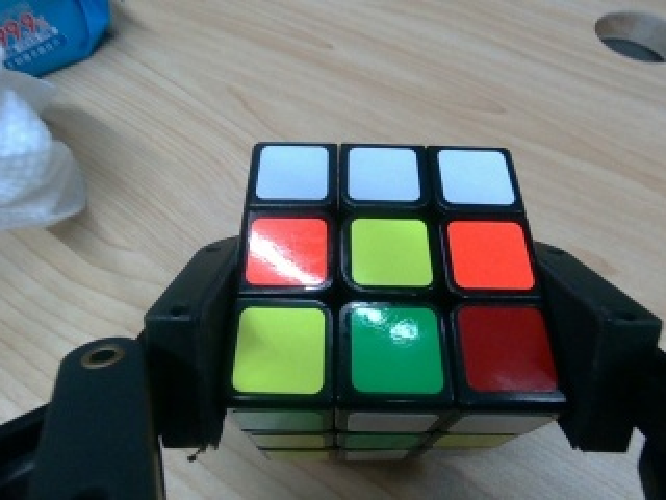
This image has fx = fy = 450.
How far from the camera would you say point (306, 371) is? 2.5 inches
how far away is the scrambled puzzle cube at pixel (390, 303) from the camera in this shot 2.8 inches
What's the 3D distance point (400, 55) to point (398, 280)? 8.0 inches
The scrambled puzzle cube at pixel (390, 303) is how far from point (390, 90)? 7.1 inches
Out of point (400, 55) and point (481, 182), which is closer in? point (481, 182)
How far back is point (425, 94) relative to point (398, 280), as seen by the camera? 6.0 inches
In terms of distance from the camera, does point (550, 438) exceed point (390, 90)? nope
